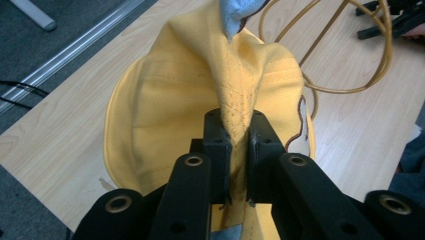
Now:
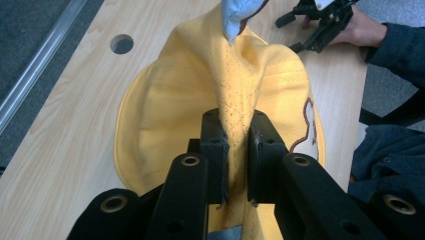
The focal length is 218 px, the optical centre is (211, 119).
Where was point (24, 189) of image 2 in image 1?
[103, 75]
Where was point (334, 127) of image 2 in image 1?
[393, 110]
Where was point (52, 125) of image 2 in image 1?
[140, 34]
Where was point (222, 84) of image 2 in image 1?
moved
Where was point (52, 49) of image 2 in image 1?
[125, 12]
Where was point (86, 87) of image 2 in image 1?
[176, 14]
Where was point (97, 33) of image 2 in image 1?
out of view
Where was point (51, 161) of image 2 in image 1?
[131, 60]
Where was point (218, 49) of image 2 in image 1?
moved
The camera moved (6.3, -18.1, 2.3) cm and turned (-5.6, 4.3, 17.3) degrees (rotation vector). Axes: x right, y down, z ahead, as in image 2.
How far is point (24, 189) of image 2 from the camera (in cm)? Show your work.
Same point in image 1: (103, 75)
Lens distortion: small
With the camera's turn undone = (103, 75) rotated by (5.6, -4.3, -17.3) degrees = (68, 89)
Disparity in y = 89 − 189 = -100 px
Pixels from centre = 89 − 119 = -30 px
Depth = (focal length × move down − pixels from centre × move ahead) ÷ disparity = (218 × (-18.1) − (-30) × 2.3) ÷ (-100) = (-3945.8 − (-69)) ÷ (-100) = -3876.8 ÷ (-100) = 38.8 cm
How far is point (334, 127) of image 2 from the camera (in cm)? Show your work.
Same point in image 1: (393, 110)
Lens distortion: small
With the camera's turn undone = (393, 110) rotated by (5.6, -4.3, -17.3) degrees = (357, 40)
Disparity in y = 40 − 127 = -87 px
Pixels from centre = 40 − 119 = -79 px
Depth = (focal length × move down − pixels from centre × move ahead) ÷ disparity = (218 × (-18.1) − (-79) × 2.3) ÷ (-87) = (-3945.8 − (-181.7)) ÷ (-87) = -3764.1 ÷ (-87) = 43.3 cm
